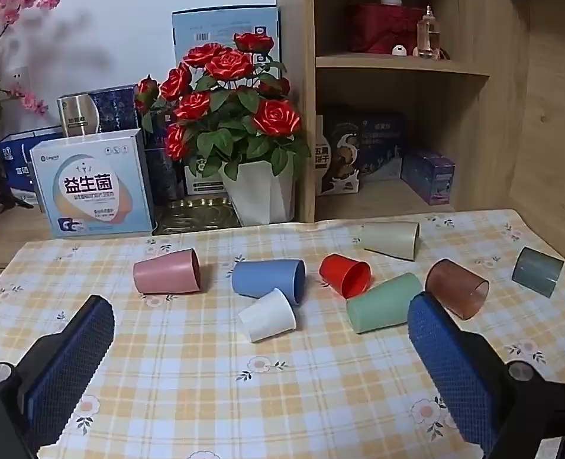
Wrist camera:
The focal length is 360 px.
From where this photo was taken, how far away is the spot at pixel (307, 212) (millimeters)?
757 mm.

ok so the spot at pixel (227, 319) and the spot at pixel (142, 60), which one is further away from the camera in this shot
The spot at pixel (142, 60).

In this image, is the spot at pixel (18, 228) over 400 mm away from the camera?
Yep.

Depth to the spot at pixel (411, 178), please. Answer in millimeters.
1003 mm.

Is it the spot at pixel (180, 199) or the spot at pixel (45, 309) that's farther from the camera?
The spot at pixel (180, 199).

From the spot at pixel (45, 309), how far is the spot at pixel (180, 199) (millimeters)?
504 mm.

